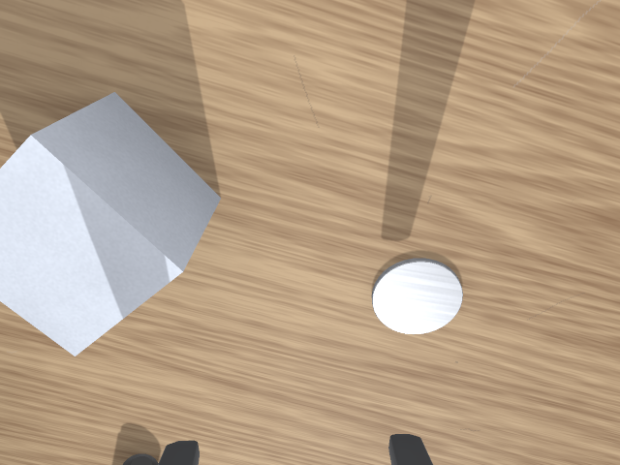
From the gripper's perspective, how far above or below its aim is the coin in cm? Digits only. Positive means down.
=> -2.1
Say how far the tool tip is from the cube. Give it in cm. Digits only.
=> 7.0
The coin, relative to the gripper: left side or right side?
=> right
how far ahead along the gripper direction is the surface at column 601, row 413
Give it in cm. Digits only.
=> 2.7
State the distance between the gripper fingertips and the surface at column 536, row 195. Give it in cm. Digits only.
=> 8.6
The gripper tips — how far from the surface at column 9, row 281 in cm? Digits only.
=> 7.3
